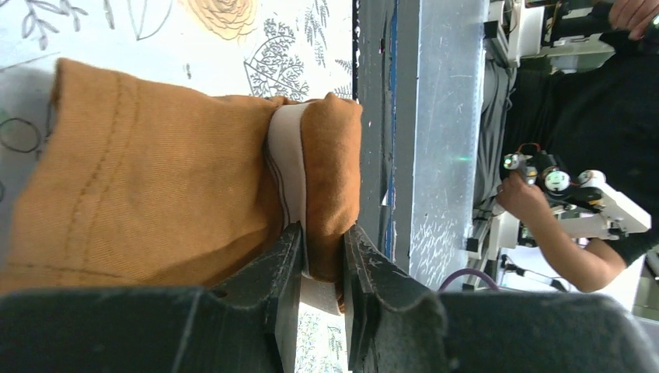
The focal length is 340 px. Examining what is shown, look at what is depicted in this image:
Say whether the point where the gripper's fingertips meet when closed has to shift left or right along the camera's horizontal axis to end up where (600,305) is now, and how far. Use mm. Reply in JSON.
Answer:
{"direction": "right", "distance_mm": 29}

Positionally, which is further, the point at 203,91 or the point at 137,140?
the point at 203,91

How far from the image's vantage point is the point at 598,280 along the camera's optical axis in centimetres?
79.0

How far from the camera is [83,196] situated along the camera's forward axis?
81 mm

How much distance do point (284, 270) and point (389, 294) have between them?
3.2 cm

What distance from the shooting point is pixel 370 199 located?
267mm

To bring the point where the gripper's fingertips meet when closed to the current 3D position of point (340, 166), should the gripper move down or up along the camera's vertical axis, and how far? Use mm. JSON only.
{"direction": "up", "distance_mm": 27}

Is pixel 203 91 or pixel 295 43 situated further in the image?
pixel 295 43

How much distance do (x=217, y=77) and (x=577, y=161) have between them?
3.401 ft

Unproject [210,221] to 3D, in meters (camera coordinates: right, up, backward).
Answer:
(-0.043, -0.011, -0.118)

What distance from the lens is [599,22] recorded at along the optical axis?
2.440 feet

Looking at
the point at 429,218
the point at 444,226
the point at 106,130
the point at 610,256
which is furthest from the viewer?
the point at 610,256

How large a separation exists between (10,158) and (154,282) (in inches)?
1.87

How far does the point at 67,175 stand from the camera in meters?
0.078

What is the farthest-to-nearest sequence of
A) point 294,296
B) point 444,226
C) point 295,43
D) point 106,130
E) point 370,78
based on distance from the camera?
1. point 444,226
2. point 370,78
3. point 295,43
4. point 294,296
5. point 106,130

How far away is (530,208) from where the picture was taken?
82.3 centimetres

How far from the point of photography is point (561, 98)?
3.018 ft

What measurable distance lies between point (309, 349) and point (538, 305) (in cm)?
20.5

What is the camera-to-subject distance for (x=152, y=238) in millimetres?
98

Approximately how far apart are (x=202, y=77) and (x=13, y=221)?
0.076 meters

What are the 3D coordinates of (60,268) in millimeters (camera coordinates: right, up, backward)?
(-65, -19, -79)

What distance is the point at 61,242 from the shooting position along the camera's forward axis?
0.078 metres

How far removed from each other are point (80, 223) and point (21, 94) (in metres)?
0.036

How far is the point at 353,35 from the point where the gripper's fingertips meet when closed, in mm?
140

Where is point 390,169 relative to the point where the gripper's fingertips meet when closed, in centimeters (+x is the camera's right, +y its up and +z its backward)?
(5.4, 3.7, -14.3)

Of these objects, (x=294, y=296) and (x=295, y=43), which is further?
(x=295, y=43)

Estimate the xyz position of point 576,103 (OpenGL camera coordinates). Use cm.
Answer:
(65.8, 23.2, -88.8)
